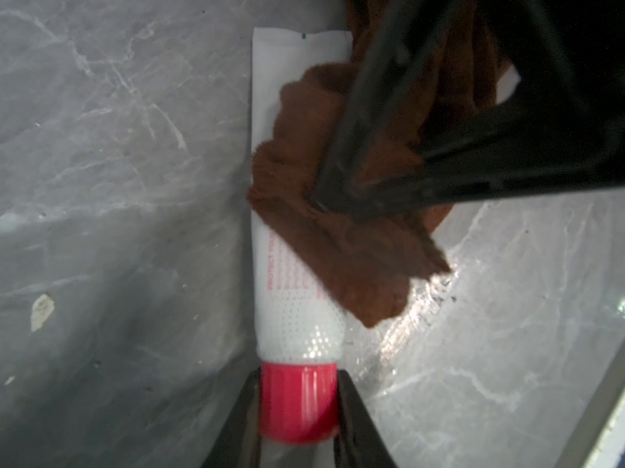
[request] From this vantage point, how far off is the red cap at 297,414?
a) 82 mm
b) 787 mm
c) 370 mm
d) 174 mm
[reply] a)
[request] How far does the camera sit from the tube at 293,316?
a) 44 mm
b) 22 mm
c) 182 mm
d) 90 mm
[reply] d)
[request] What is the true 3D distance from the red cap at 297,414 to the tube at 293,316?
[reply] 28 mm
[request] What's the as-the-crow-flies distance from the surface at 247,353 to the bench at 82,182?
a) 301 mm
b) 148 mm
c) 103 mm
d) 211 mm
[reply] c)
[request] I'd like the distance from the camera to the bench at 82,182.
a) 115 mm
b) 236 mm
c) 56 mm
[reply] a)
